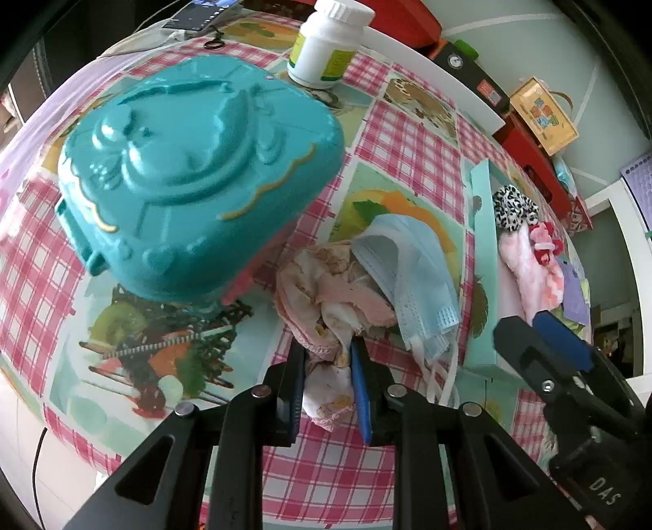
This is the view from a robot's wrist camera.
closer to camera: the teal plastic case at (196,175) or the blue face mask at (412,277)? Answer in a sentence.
In the comparison between the teal plastic case at (196,175) and the blue face mask at (412,277), the closer to the camera is the teal plastic case.

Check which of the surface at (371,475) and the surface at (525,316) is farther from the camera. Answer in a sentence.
Between the surface at (371,475) and the surface at (525,316), the more distant from the lens is the surface at (525,316).

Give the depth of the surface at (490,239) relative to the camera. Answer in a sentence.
From the lens, the surface at (490,239) is about 175 millimetres away.

